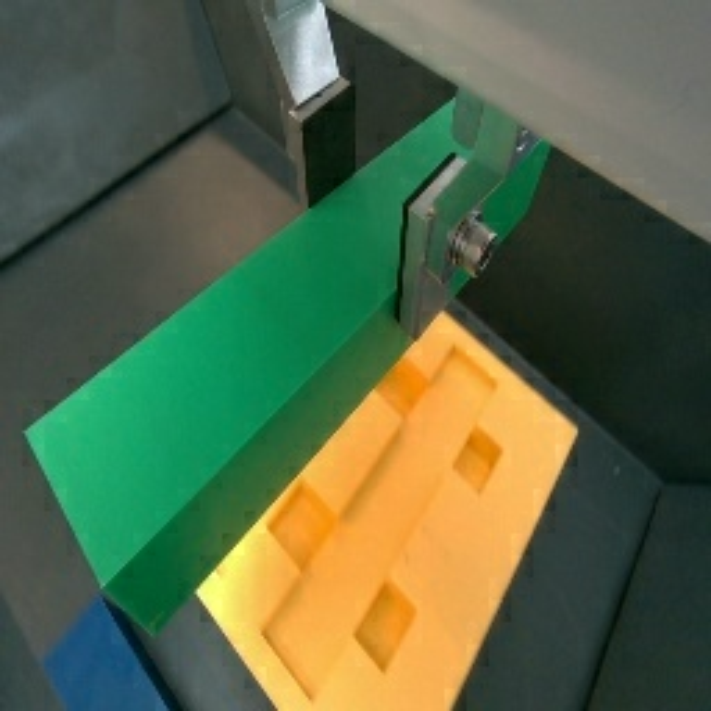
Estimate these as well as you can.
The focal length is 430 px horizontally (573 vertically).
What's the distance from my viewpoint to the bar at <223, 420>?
about 102 mm
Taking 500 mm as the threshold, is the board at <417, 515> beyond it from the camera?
no
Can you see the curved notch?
no
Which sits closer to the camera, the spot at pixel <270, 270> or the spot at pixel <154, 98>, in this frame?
the spot at pixel <270, 270>
